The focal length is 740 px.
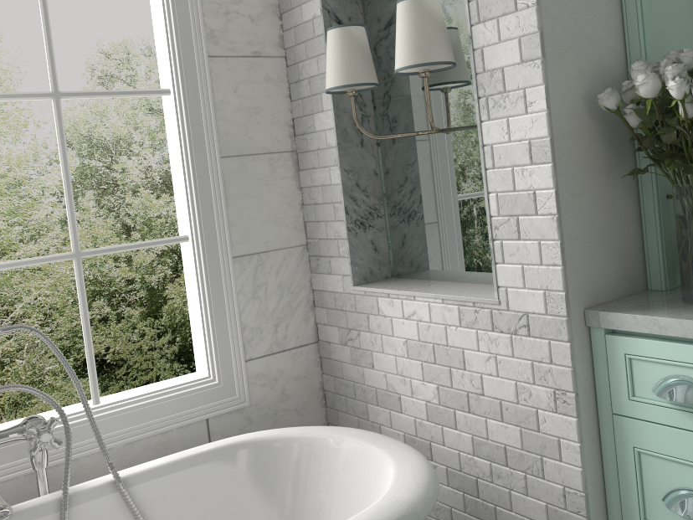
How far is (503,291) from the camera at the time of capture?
2.10m

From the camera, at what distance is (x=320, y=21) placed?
8.50 feet

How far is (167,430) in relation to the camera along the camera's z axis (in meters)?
2.58

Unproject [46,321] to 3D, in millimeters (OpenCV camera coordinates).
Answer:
(-2906, 589, 7220)

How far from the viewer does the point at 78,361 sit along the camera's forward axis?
741cm

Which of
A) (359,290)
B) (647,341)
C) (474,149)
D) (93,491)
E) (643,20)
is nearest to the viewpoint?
(647,341)

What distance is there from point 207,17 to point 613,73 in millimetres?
1418

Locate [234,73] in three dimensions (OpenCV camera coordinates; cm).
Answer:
(-41, -69, 269)

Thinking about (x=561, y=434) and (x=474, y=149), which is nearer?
(x=561, y=434)

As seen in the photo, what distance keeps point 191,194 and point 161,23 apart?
0.61 meters

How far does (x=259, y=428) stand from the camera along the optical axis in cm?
280

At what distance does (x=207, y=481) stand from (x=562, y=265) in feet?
4.16

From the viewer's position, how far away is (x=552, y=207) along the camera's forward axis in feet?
6.27

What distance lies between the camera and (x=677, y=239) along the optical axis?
1.91 m

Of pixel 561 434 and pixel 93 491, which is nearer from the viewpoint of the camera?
pixel 561 434

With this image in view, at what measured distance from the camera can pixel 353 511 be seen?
2238 millimetres

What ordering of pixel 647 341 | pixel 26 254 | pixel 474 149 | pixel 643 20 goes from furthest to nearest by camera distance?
pixel 26 254, pixel 474 149, pixel 643 20, pixel 647 341

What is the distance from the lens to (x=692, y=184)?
6.01 ft

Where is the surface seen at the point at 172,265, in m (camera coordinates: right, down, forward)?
(-1.86, 0.05, 7.96)

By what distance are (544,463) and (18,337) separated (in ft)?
20.3

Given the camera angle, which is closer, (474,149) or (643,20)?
(643,20)

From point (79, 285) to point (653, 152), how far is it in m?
1.78

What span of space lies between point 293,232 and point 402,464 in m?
1.09
